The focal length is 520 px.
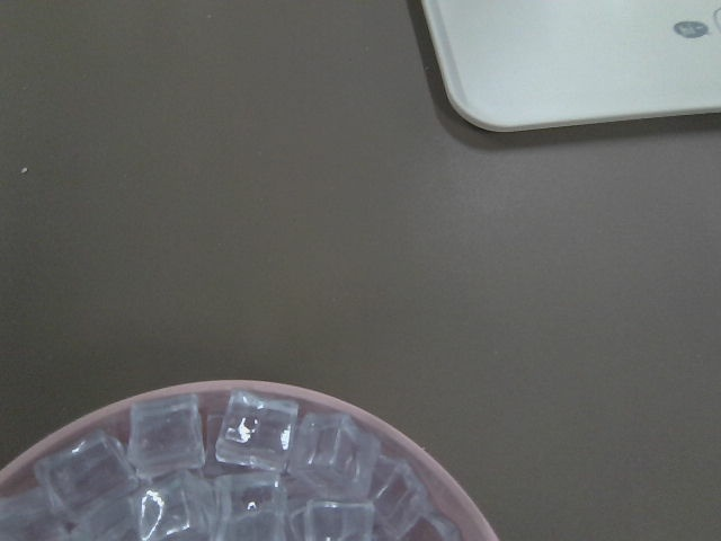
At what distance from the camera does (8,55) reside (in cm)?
31.2

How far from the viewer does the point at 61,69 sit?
31.1cm

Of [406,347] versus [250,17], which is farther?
[250,17]

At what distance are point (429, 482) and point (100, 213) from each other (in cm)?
21.8

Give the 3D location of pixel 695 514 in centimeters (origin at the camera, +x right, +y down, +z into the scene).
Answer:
(16.2, 11.7, 25.2)

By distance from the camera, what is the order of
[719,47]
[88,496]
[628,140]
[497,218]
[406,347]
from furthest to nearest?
[719,47] → [628,140] → [497,218] → [406,347] → [88,496]

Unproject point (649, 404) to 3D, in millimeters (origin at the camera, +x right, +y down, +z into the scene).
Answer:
(148, 67, 268)

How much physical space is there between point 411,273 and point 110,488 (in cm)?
17.0

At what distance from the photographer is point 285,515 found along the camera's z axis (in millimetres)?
188

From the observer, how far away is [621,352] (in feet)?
0.907

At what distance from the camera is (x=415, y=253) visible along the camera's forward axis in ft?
0.942

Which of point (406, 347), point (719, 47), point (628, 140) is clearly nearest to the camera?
point (406, 347)

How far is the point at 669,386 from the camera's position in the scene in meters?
0.272

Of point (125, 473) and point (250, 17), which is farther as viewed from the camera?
point (250, 17)

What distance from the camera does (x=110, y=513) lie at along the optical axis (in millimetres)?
184

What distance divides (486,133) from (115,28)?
23.7cm

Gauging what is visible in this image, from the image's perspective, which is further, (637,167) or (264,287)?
(637,167)

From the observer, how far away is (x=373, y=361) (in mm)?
267

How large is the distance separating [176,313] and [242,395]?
0.086 metres

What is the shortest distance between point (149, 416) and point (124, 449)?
14mm

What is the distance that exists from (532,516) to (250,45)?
0.307 meters

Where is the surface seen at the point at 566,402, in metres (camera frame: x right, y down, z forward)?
(0.104, 0.066, 0.266)

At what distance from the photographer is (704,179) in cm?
31.4
